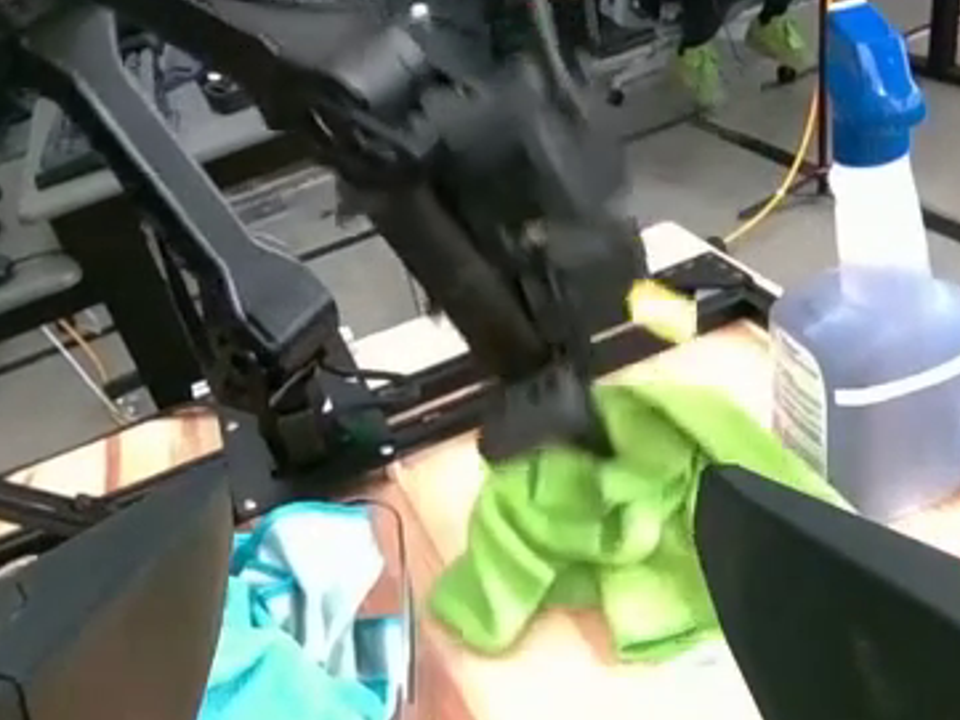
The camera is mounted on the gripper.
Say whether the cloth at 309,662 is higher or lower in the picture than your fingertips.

Lower.

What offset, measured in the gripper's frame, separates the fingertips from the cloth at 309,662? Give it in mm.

52 millimetres to the left, 230 millimetres down and 239 millimetres forward.

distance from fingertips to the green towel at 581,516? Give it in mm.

408 millimetres.

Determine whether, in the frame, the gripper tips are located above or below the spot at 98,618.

Above.

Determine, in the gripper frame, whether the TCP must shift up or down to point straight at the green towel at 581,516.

Down.

